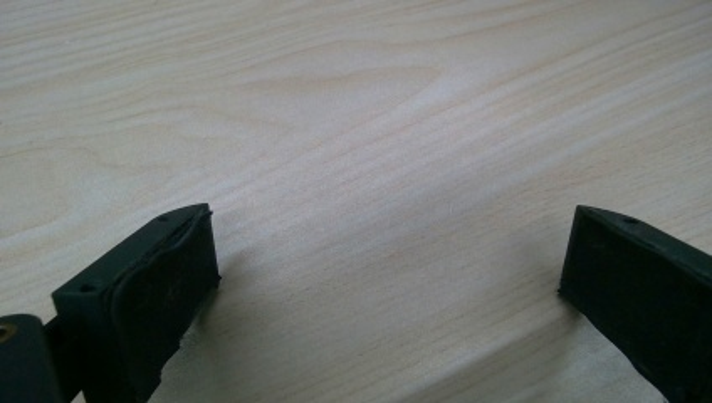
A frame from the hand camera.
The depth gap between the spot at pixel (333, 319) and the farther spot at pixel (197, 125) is 3 cm.
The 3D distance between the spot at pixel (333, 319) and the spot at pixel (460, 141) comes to 7 cm.
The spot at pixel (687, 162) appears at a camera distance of 12 cm.
